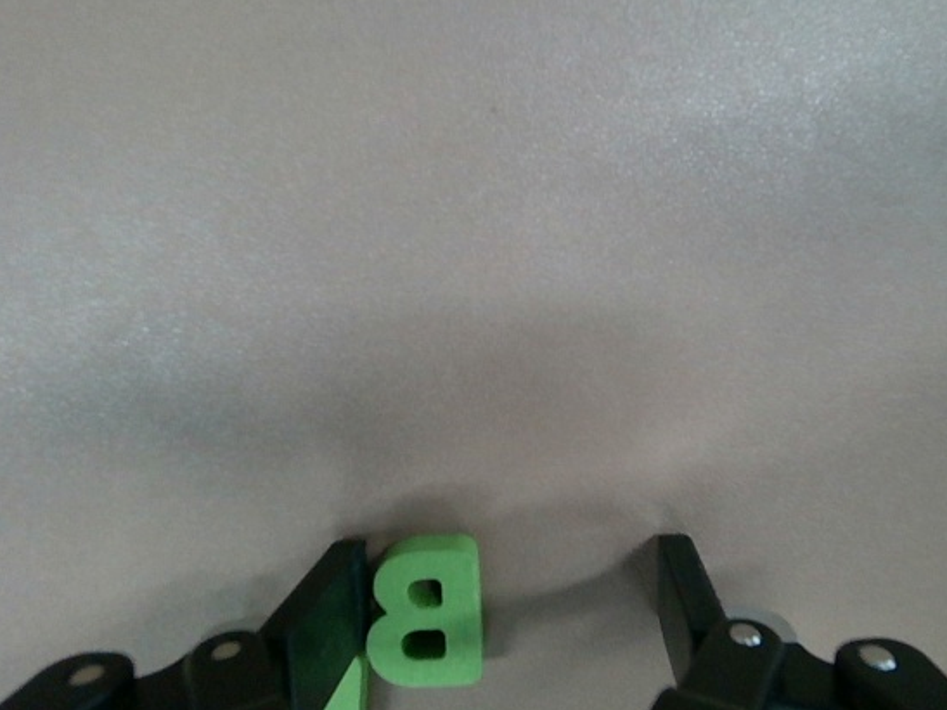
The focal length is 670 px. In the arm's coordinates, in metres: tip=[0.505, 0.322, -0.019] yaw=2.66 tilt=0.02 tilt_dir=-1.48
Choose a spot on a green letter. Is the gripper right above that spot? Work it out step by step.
Green letter: pixel (426, 643)
Spot straight below the gripper: (511, 565)
Offset right in the image ≈ -0.018 m
Offset up in the image ≈ -0.011 m
Image right, in the arm's axes = (cos(yaw), sin(yaw)) = (cos(2.66), sin(2.66)) = (-0.886, 0.463)
Image up, in the arm's axes = (-sin(yaw), cos(yaw)) = (-0.463, -0.886)
Move = offset right × image right + offset up × image up = -0.018 × (-0.886, 0.463) + (-0.011) × (-0.463, -0.886) = (0.021, 0.001) m
New position = tip + move = (0.505, 0.322) + (0.021, 0.001) = (0.526, 0.323) m
Length of the move = √(0.021² + 0.001²) = 0.021 m
Lined up (within 0.02 m)? 0.021 ≥ 0.02, so no
